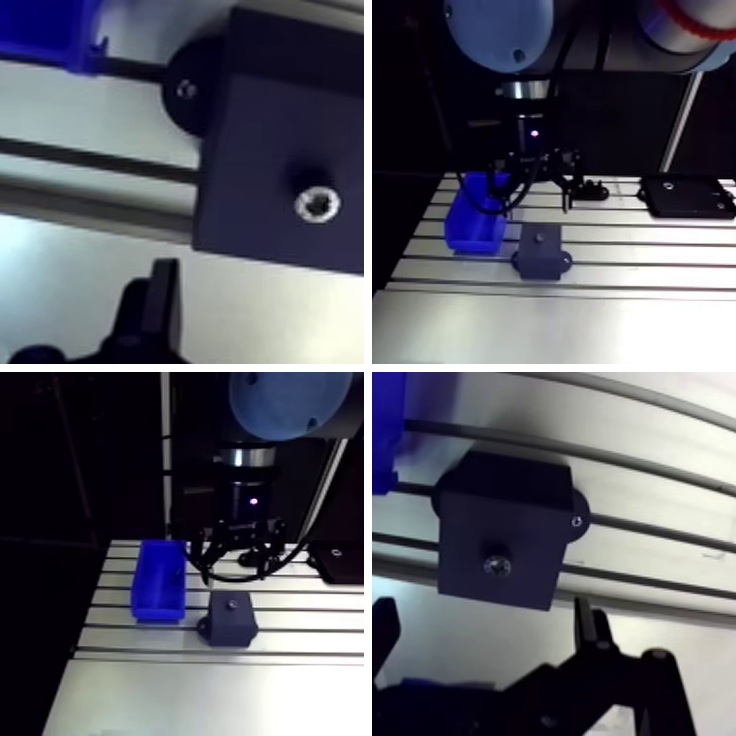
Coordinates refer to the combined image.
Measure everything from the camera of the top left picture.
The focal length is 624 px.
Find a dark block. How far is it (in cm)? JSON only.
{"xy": [259, 100], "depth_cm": 19.9}
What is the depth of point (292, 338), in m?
0.353
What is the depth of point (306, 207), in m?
0.215
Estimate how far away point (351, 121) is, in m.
0.202
